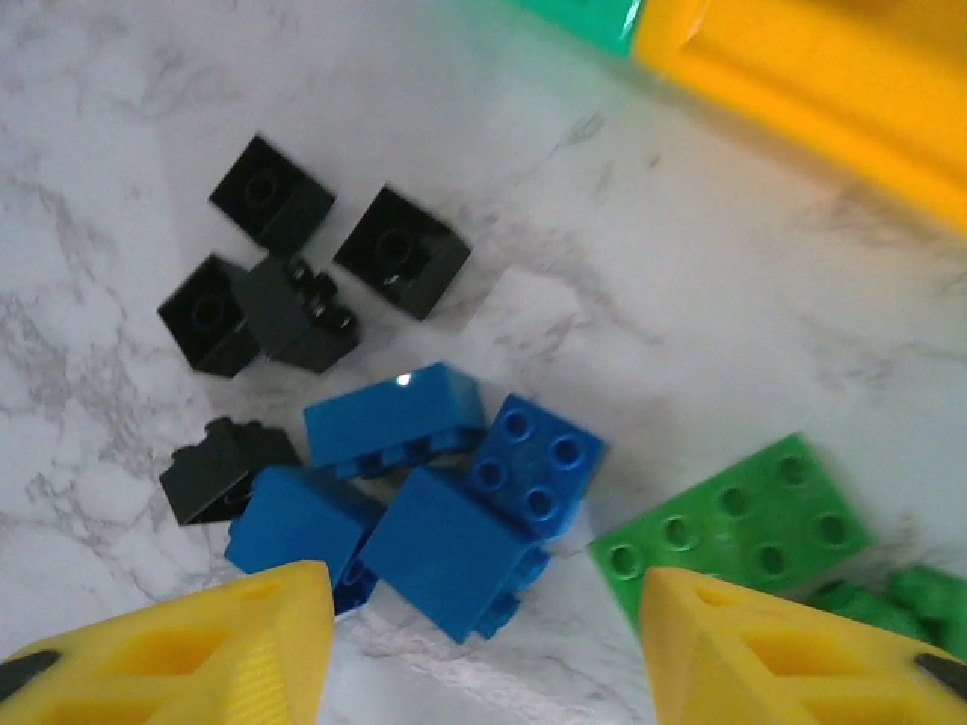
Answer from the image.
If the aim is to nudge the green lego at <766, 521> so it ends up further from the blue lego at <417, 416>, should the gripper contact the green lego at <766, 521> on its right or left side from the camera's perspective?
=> left
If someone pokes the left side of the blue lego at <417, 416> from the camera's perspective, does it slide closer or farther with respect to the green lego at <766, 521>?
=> closer
